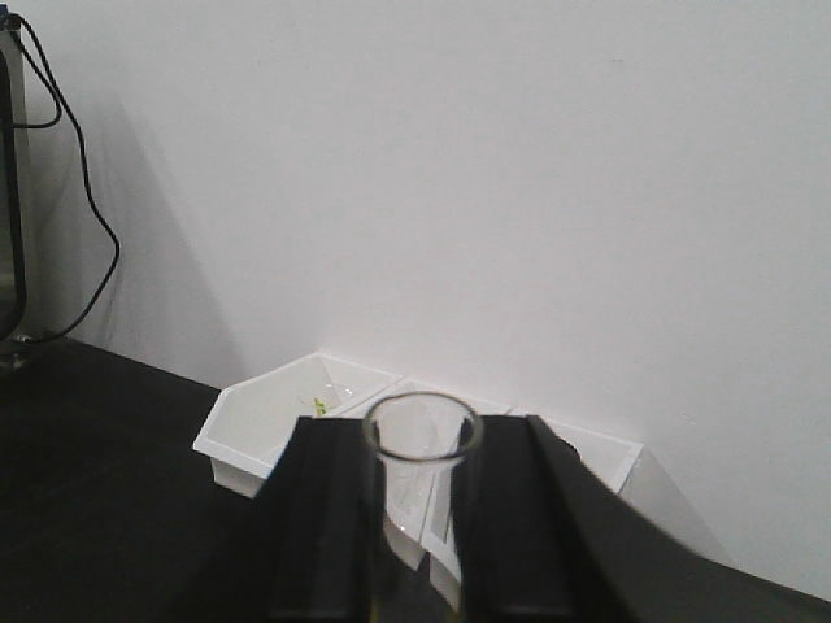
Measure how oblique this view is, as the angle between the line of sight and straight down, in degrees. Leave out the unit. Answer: 74
